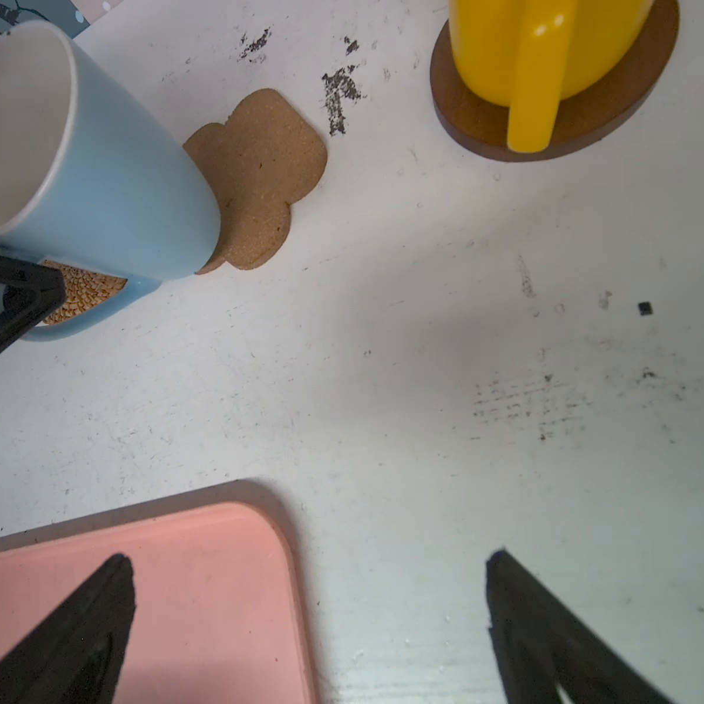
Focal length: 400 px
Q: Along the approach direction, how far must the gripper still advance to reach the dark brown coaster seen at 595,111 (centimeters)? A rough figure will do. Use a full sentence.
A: Ignoring sideways offset, the dark brown coaster seen at 595,111 is ahead of the fingertips along the approach axis by 15 centimeters.
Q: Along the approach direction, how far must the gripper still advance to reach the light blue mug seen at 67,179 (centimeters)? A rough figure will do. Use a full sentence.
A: Ignoring sideways offset, the light blue mug seen at 67,179 is ahead of the fingertips along the approach axis by 9 centimeters.
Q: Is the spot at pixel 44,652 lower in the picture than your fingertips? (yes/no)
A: Yes.
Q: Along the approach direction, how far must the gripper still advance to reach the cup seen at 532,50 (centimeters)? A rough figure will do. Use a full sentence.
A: Ignoring sideways offset, the cup seen at 532,50 is ahead of the fingertips along the approach axis by 9 centimeters.
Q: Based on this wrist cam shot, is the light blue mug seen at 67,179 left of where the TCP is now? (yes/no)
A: Yes
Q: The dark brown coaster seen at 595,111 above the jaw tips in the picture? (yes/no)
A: Yes.
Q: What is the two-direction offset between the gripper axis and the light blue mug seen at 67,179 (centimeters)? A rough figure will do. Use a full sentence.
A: To center the light blue mug seen at 67,179 on the tool axis, the gripper moves 9 centimeters to the left and 7 centimeters up.
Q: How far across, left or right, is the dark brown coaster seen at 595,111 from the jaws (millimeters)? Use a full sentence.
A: The lateral offset of the dark brown coaster seen at 595,111 from the gripper fingertips is 133 millimeters to the right.
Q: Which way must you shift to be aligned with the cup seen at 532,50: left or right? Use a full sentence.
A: The cup seen at 532,50 is positioned to the gripper's right.
